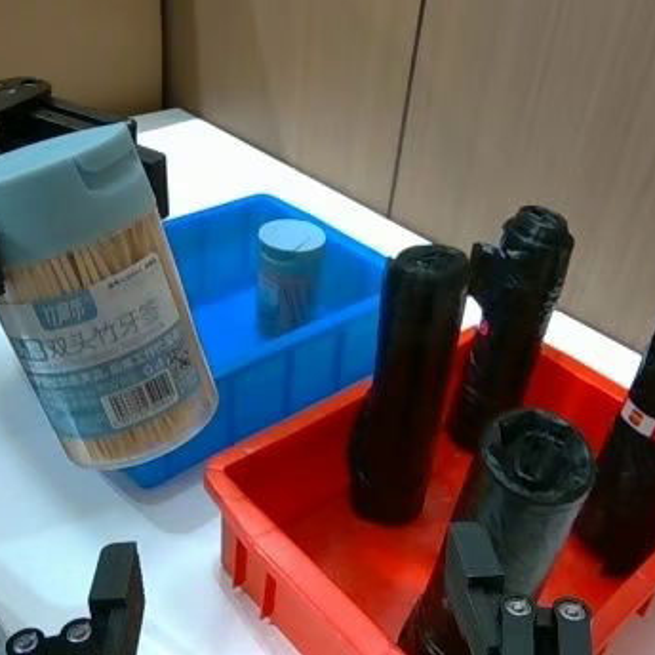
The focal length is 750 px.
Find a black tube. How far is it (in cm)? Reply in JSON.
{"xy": [396, 429], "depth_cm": 39.3}
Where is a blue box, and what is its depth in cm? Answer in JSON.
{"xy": [269, 377], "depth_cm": 46.4}
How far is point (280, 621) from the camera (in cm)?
36.7
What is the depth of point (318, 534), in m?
0.423
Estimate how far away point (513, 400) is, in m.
0.458
